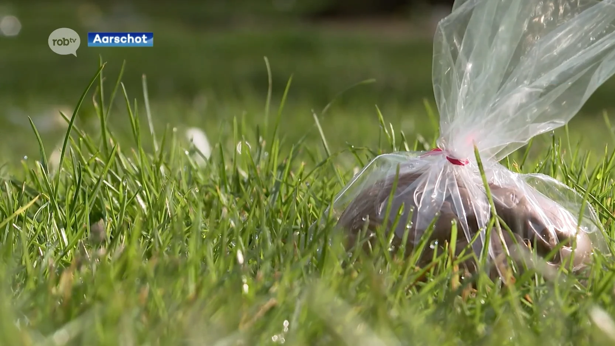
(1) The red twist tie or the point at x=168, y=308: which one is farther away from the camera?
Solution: The red twist tie
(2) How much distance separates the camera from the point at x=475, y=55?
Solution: Roughly 0.615 metres
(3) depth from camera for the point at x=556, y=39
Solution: Roughly 0.619 metres
